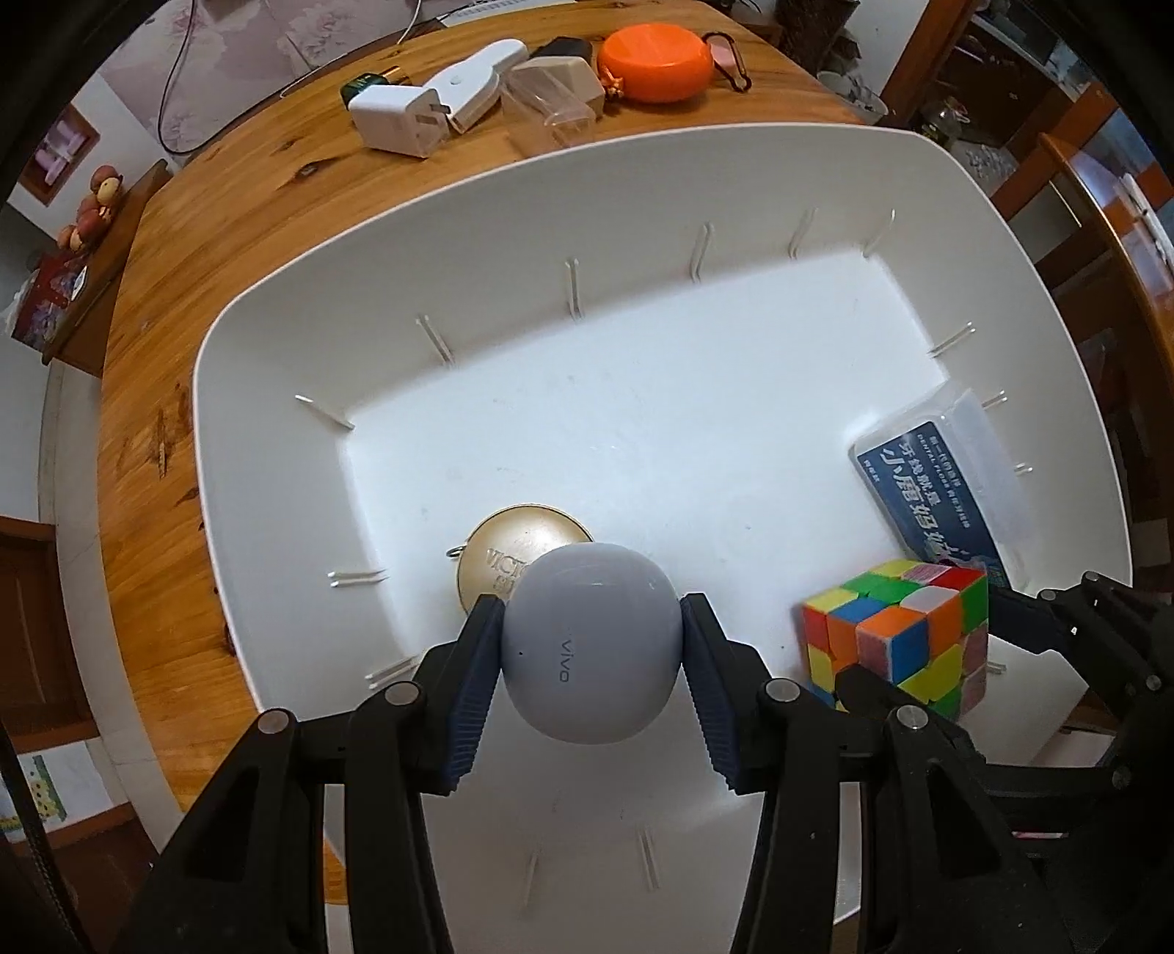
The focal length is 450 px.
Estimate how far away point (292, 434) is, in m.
0.134
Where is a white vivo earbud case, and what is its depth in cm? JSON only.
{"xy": [591, 652], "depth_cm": 10.0}
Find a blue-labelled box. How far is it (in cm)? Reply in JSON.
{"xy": [938, 483], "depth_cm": 12.9}
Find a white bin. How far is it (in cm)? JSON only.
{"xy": [456, 243], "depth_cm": 11.8}
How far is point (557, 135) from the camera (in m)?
0.165
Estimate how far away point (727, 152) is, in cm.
11.3
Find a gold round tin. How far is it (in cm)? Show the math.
Pixel: (507, 561)
Edges: (457, 587), (562, 512)
Apparent size = √((562 − 457)² + (587 − 512)²) = 129 px
Actual size ≈ 4.5 cm
Distance from the camera = focal length × actual size / apparent size = 450 × 4.5 / 129 = 15.7 cm
